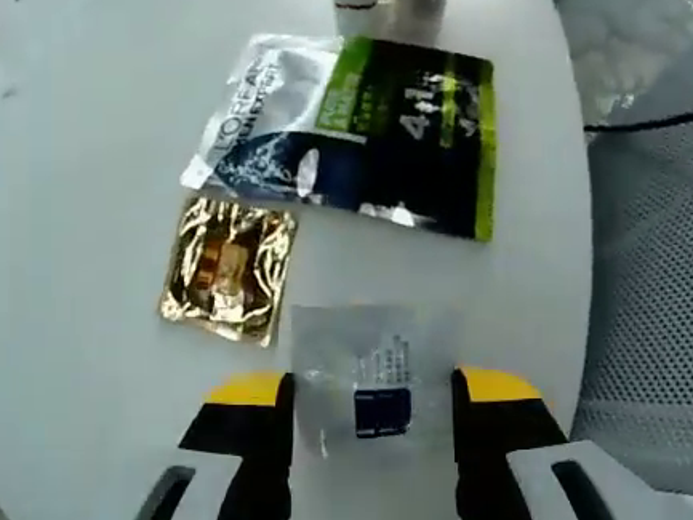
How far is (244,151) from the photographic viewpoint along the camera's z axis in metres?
0.17

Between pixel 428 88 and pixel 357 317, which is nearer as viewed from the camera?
pixel 357 317

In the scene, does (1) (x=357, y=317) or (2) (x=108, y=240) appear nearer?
(1) (x=357, y=317)

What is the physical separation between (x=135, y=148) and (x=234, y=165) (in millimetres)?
78

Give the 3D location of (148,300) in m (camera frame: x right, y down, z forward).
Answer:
(-0.103, 0.023, 0.153)

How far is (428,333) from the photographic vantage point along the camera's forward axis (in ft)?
0.43

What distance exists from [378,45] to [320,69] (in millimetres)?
40

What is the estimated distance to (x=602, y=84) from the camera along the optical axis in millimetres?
171

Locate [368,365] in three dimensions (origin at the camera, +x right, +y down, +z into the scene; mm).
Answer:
(8, 41, 127)

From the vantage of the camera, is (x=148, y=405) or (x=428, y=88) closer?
(x=148, y=405)

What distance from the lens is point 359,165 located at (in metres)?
0.16

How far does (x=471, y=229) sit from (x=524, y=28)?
174mm

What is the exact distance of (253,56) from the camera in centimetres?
18.2

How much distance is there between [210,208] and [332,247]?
66mm

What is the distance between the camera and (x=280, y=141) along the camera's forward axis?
0.17 meters

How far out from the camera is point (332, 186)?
158 mm

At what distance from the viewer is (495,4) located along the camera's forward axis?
18.8 centimetres

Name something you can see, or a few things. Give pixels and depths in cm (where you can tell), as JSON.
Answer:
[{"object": "small clear sachet", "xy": [367, 380]}, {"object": "gold foil sachet", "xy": [231, 268], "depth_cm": 15.5}, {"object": "white table", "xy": [103, 157], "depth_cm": 17.4}, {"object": "green-and-black sachet", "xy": [413, 140], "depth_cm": 16.1}, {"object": "silver sachet", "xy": [271, 124], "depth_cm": 16.8}]
